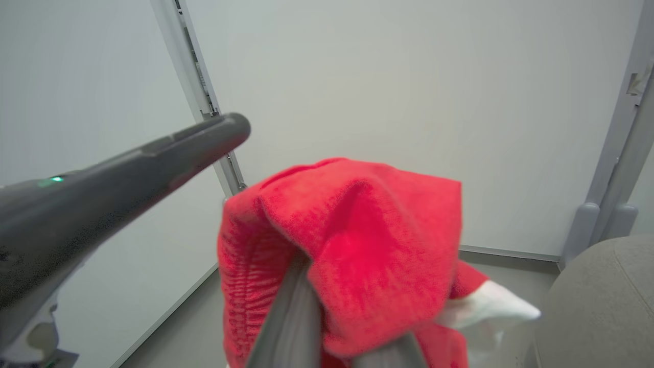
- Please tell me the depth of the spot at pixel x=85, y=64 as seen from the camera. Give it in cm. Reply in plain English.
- The camera sees the spot at pixel x=85, y=64 at a depth of 45.5 cm.
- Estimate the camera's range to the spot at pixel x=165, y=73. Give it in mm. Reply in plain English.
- Relative to the camera, the spot at pixel x=165, y=73 sits at a depth of 602 mm.
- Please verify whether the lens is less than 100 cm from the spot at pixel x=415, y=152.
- Yes.
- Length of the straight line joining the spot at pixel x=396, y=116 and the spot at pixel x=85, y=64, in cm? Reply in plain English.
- The estimated distance from the spot at pixel x=85, y=64 to the spot at pixel x=396, y=116 is 64.7 cm.
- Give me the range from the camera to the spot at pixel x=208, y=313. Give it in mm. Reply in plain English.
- The spot at pixel x=208, y=313 lies at roughly 716 mm from the camera.
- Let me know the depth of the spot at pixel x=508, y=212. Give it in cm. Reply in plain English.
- In this image, the depth of the spot at pixel x=508, y=212 is roughly 59.5 cm.
